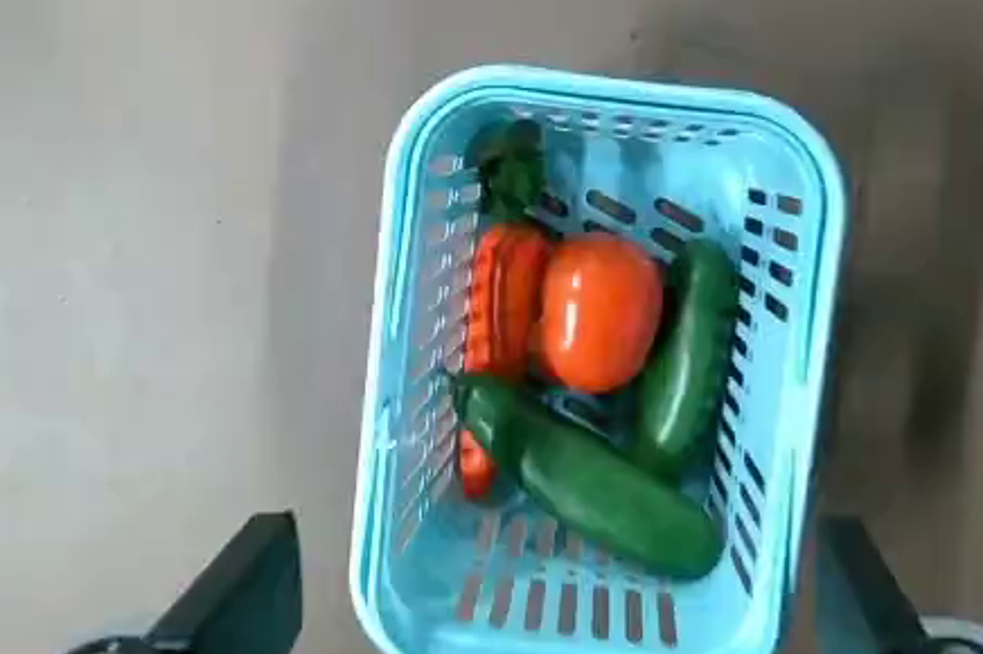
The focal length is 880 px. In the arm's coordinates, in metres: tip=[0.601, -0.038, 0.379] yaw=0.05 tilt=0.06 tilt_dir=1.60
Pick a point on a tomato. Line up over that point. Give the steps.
Tomato: at (603, 310)
Spot straight below the gripper: (597, 289)
Offset right in the image ≈ 0.002 m
Offset up in the image ≈ -0.010 m
Image right, in the arm's axes = (cos(yaw), sin(yaw)) = (cos(0.05), sin(0.05)) = (0.999, 0.050)
Image up, in the arm's axes = (-sin(yaw), cos(yaw)) = (-0.050, 0.999)
Move = offset right × image right + offset up × image up = 0.002 × (0.999, 0.050) + (-0.010) × (-0.050, 0.999) = (0.002, -0.010) m
Goal = tip + move = (0.601, -0.038) + (0.002, -0.010) = (0.603, -0.048) m
Length of the move = √(0.002² + (-0.010)²) = 0.010 m
Lined up to begin with (within 0.02 m)? 0.010 < 0.02, so yes
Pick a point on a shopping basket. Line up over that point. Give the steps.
Shopping basket: at (790, 348)
Spot straight below the gripper: (597, 289)
Offset right in the image ≈ 0.089 m
Offset up in the image ≈ -0.019 m
Image right, in the arm's axes = (cos(yaw), sin(yaw)) = (cos(0.05), sin(0.05)) = (0.999, 0.050)
Image up, in the arm's axes = (-sin(yaw), cos(yaw)) = (-0.050, 0.999)
Move = offset right × image right + offset up × image up = 0.089 × (0.999, 0.050) + (-0.019) × (-0.050, 0.999) = (0.090, -0.015) m
Goal = tip + move = (0.601, -0.038) + (0.090, -0.015) = (0.691, -0.053) m
Length of the move = √(0.090² + (-0.015)²) = 0.091 m
Lined up to begin with (within 0.02 m)? 0.091 ≥ 0.02, so no
